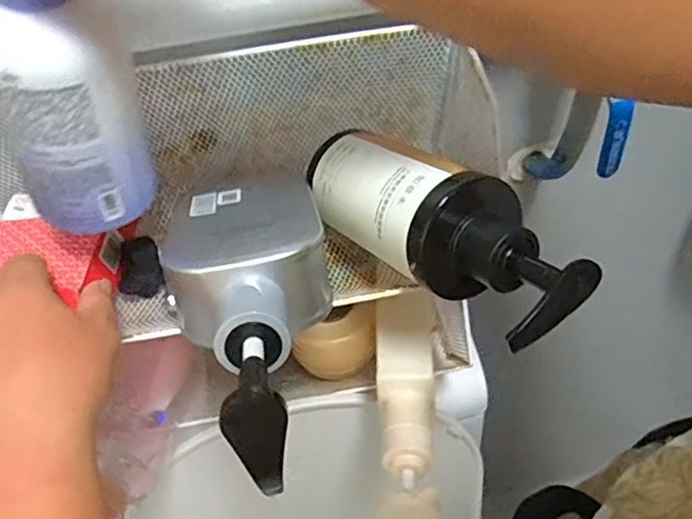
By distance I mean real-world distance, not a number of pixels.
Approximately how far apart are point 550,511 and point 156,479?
0.757m

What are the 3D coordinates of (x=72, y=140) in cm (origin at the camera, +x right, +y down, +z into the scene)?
(-12.7, -5.5, 28.1)

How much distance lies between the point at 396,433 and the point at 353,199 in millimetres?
165

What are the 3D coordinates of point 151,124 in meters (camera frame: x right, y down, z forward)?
(-0.131, -0.091, 0.407)

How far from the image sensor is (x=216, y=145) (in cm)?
43.5

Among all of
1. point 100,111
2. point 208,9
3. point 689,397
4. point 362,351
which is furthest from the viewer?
point 689,397

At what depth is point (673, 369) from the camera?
3.058ft

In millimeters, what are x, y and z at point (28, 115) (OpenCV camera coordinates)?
(-140, -64, 266)

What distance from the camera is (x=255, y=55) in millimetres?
373

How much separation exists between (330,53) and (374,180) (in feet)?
0.303

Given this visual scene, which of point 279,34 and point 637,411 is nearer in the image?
point 279,34

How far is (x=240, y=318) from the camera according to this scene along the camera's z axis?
0.278 meters

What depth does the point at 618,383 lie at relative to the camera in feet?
3.210

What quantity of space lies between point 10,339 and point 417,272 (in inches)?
7.84

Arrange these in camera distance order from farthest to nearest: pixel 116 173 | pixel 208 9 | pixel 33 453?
pixel 208 9
pixel 116 173
pixel 33 453

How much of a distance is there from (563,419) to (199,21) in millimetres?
919

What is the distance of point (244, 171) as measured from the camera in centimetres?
46.2

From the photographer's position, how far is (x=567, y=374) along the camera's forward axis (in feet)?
3.289

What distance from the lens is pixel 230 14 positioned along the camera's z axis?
0.358m

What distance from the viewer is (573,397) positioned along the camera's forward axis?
1017 mm

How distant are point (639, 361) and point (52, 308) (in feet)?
2.960

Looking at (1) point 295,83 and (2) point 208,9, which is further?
(1) point 295,83

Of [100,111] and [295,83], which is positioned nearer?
[100,111]
